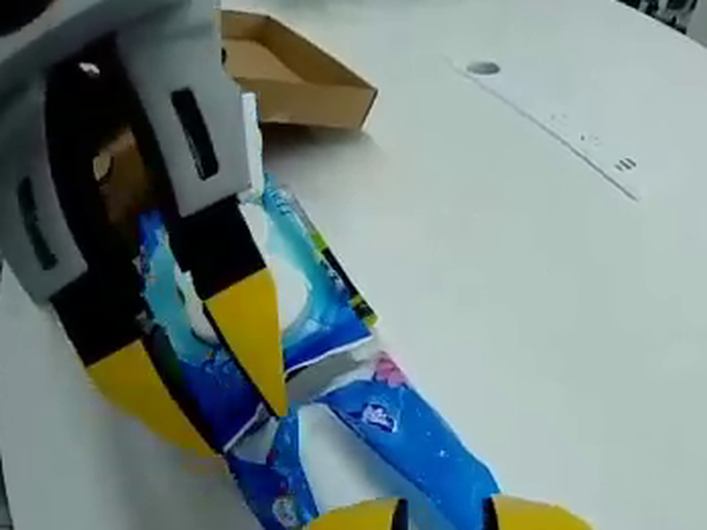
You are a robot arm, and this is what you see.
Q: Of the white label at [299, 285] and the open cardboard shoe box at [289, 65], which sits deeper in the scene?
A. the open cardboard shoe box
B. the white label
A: A. the open cardboard shoe box
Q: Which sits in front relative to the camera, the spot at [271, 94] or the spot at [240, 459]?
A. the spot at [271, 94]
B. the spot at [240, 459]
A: B. the spot at [240, 459]
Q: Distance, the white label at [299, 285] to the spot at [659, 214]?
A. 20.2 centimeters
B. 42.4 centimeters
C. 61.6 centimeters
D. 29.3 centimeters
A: D. 29.3 centimeters
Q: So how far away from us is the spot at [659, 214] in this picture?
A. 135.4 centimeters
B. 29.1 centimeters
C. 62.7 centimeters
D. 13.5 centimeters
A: B. 29.1 centimeters
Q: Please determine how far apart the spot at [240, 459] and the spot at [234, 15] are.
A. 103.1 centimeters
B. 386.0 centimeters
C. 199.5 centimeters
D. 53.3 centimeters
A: D. 53.3 centimeters
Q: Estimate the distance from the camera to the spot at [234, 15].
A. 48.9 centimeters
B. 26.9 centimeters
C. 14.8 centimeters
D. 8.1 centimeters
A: A. 48.9 centimeters
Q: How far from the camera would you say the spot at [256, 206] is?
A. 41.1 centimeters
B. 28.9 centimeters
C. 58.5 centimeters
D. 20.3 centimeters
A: B. 28.9 centimeters
